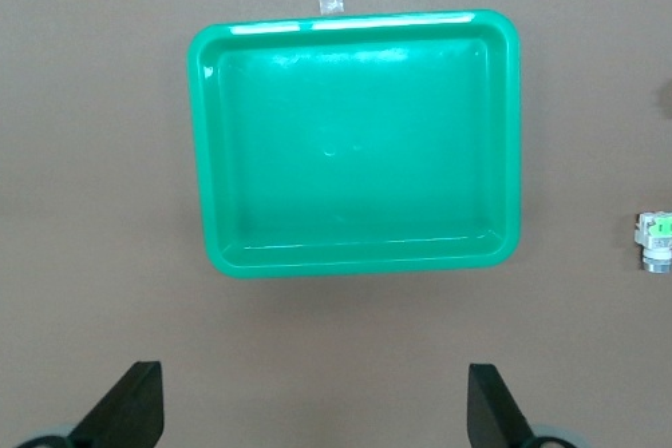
After going 6.8 inches forward, am I still short of the green tray seen at (358, 27)?
yes
What vertical correction in the tool frame aligns the tool tip with the green tray seen at (358, 27)? Round it.
7 inches up
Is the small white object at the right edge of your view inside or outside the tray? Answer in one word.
Outside
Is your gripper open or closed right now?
Your gripper is open.
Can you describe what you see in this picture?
A rectangular green tray sits on a plain brownish-grey surface, with a small white and green object at the right edge and two dark gripper fingers at the bottom.
Does the green tray seen at (358, 27) lie on the left-hand or right-hand side of the gripper?
right
